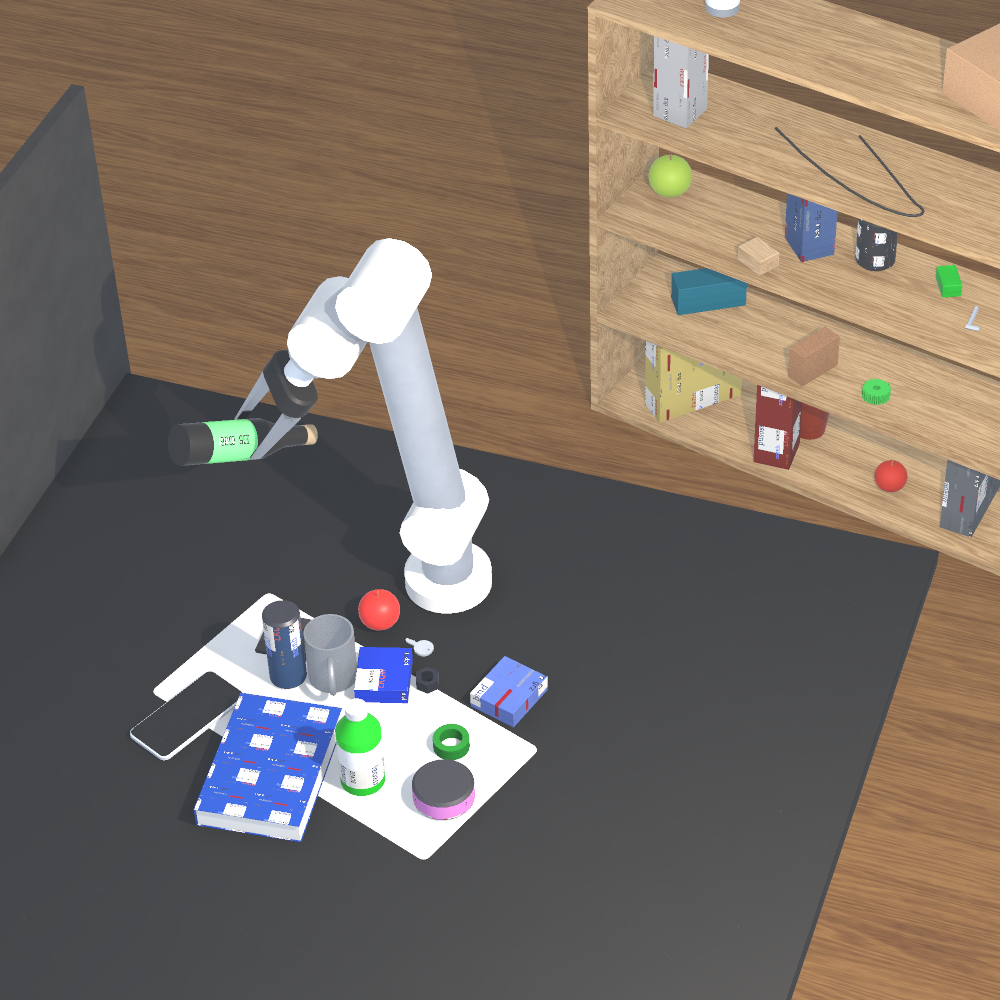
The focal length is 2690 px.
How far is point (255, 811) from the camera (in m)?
3.614
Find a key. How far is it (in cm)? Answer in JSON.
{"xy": [421, 647], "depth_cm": 386.7}
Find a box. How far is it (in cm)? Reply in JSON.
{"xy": [508, 691], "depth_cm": 376.5}
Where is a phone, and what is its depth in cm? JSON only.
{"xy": [186, 715], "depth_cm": 377.8}
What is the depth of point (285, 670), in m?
3.788
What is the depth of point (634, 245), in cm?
508.2
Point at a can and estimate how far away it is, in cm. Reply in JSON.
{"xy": [443, 789], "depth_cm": 363.1}
